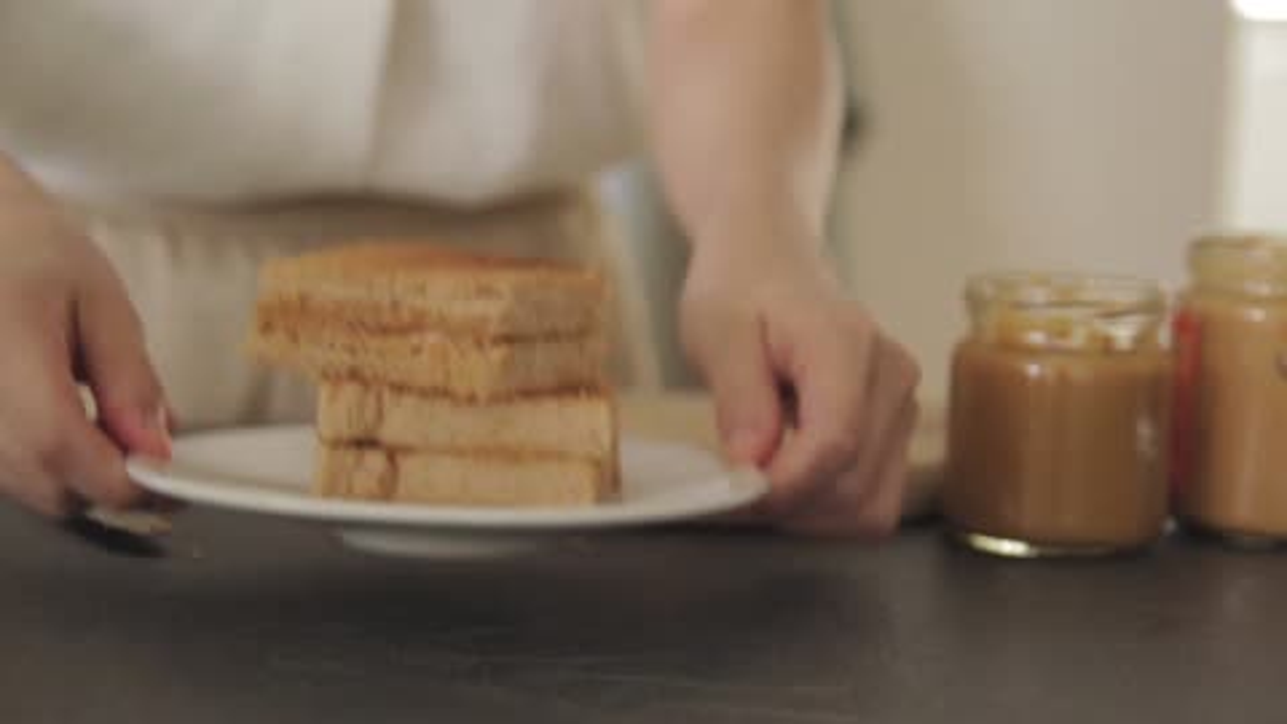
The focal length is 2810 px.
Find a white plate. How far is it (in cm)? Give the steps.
Position in the image: (435, 529)
Endpoints: (130, 470), (757, 497)
Size in pixels = sqrt((757 - 130)**2 + (497 - 470)**2) = 628 px
Physical size ~ 20.2 cm
Distance from the camera = focal length * physical size / size in pixels = 2810 * 20.2 / 628 = 90.4 cm
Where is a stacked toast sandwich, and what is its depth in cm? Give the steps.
Position in the image: (446, 374)
Endpoints: (258, 307), (615, 433)
Size in pixels = sqrt((615 - 258)**2 + (433 - 307)**2) = 379 px
Physical size ~ 12.2 cm
Distance from the camera = focal length * physical size / size in pixels = 2810 * 12.2 / 379 = 90.5 cm
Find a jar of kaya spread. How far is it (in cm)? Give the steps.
Position in the image: (1060, 416)
Endpoints: (1047, 553), (1071, 274)
Size in pixels = sqrt((1071 - 1047)**2 + (553 - 274)**2) = 280 px
Physical size ~ 9.9 cm
Distance from the camera = focal length * physical size / size in pixels = 2810 * 9.9 / 280 = 99.4 cm
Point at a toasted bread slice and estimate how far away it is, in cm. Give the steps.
Position in the image: (435, 360)
Endpoints: (250, 347), (601, 371)
Size in pixels = sqrt((601 - 250)**2 + (371 - 347)**2) = 352 px
Physical size ~ 11.4 cm
Distance from the camera = focal length * physical size / size in pixels = 2810 * 11.4 / 352 = 91.0 cm
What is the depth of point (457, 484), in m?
0.91
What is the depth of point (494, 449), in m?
0.91
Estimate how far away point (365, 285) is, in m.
0.91
